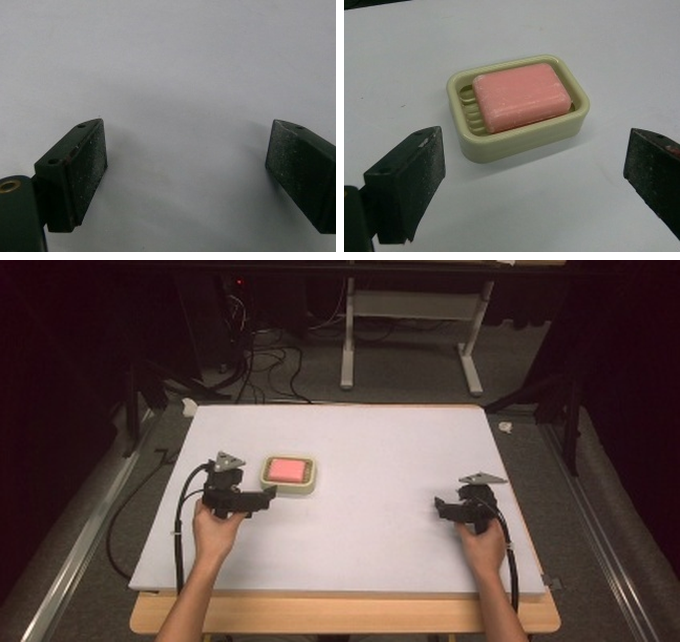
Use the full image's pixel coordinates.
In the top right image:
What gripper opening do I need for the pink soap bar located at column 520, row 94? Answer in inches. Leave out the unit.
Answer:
2.9
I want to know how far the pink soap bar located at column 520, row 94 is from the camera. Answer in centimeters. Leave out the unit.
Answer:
19.4
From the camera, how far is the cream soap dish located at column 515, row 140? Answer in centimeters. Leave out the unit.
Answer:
19.2
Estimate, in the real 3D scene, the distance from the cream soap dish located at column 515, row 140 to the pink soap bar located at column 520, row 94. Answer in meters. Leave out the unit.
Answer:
0.038
